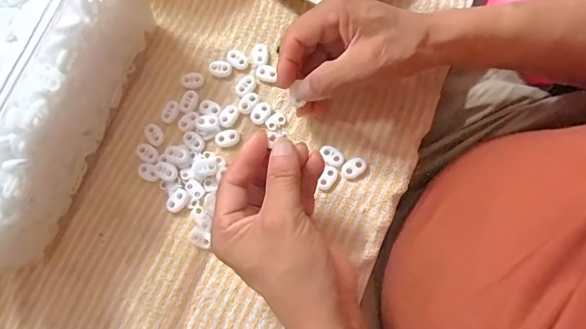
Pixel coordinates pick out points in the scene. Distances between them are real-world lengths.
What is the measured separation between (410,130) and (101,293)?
1.004 ft

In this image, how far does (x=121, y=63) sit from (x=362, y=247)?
266 millimetres

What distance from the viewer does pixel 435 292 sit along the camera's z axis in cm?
28.3

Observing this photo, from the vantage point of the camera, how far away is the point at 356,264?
0.320m

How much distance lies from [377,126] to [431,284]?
138 millimetres

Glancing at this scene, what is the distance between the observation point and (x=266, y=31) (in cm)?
38.0

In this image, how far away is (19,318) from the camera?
1.081 feet

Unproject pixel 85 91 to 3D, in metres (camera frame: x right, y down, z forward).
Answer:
(-0.167, -0.059, 0.302)

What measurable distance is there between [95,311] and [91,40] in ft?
0.744

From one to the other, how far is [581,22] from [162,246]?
37.3cm

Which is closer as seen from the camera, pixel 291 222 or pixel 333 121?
pixel 291 222

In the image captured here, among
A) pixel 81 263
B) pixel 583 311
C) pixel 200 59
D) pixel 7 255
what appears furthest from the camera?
pixel 200 59

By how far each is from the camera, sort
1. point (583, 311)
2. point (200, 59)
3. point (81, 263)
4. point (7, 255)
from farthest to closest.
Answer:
point (200, 59), point (81, 263), point (7, 255), point (583, 311)

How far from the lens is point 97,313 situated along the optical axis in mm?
328

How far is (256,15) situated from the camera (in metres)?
0.384

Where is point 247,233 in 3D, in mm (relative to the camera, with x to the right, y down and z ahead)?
(-30, 44, 247)

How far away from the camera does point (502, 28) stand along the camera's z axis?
0.963 ft

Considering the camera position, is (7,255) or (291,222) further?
(7,255)

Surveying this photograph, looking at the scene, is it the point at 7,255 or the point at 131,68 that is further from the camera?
the point at 131,68

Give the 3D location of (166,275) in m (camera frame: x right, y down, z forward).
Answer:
(-0.109, 0.095, 0.329)

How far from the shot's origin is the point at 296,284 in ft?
0.747

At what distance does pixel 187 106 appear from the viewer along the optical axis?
36.0cm

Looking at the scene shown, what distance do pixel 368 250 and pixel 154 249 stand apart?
185 millimetres
